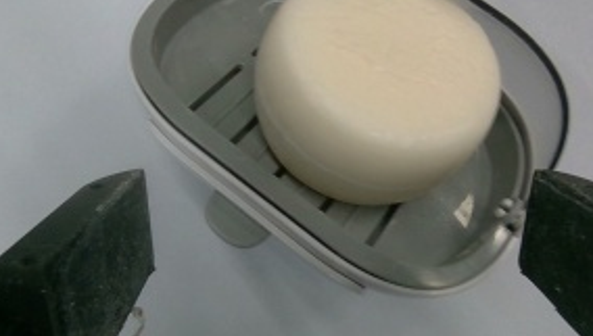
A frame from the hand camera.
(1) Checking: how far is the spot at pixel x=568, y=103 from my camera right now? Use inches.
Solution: about 6.9 inches
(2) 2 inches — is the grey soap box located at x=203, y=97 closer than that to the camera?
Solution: no
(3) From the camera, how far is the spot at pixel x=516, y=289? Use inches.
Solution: about 6.6 inches
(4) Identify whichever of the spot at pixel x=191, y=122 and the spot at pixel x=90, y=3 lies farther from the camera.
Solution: the spot at pixel x=90, y=3
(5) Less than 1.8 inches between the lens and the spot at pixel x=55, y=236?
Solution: no
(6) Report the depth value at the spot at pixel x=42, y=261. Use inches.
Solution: about 2.4 inches
